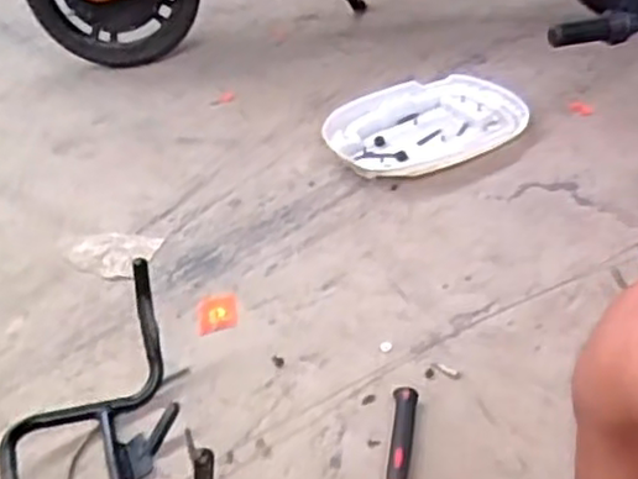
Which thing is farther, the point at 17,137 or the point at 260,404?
the point at 17,137

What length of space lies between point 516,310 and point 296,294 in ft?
0.998

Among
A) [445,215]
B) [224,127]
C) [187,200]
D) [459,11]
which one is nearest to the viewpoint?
[445,215]

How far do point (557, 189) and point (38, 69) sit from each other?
46.29 inches

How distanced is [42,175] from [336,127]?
52.3cm

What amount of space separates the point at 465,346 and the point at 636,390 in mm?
640

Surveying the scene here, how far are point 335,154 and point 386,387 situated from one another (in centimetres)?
52.7

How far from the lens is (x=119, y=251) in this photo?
4.210 ft

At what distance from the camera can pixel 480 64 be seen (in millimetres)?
1636

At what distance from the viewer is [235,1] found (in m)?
2.069

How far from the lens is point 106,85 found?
1770mm

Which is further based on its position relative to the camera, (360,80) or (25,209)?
(360,80)

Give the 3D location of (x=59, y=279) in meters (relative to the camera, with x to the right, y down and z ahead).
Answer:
(-0.377, 0.059, 1.236)

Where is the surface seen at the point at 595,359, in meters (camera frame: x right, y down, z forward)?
(0.148, 0.065, 0.429)

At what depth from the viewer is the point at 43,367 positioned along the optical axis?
43.09 inches

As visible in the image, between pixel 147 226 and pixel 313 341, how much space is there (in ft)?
1.326

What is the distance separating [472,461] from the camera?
2.921 ft

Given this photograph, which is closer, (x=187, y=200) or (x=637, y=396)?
(x=637, y=396)

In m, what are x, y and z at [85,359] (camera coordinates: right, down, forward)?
(-0.302, 0.157, 1.099)

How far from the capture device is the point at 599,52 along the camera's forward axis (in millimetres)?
1567

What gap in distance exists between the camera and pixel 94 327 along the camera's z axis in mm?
1144

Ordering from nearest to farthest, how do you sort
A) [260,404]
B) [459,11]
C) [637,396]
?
1. [637,396]
2. [260,404]
3. [459,11]

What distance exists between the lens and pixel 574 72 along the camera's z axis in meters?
1.553
